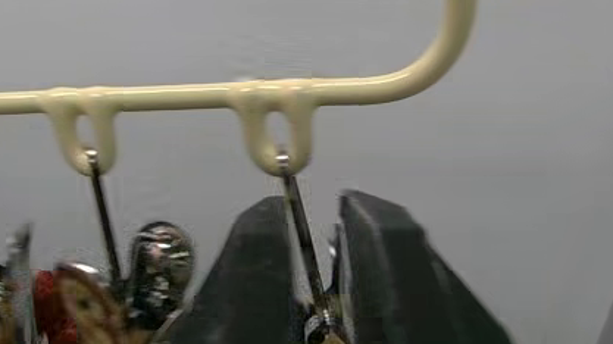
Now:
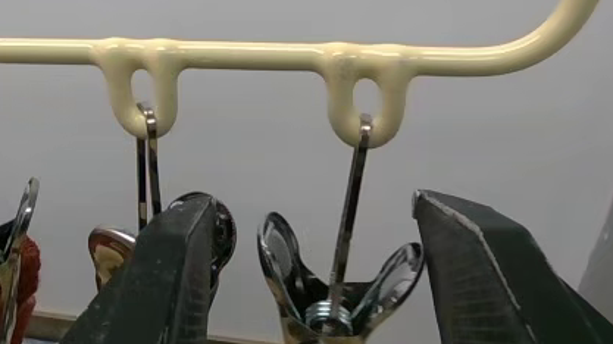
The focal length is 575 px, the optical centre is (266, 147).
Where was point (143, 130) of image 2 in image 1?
moved
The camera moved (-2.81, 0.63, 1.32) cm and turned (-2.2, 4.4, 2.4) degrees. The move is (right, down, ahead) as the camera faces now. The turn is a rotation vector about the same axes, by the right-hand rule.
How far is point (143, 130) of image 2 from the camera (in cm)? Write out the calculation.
In image 1: it moved, so can't triangulate
Depth by eye ≈ 18.3 cm
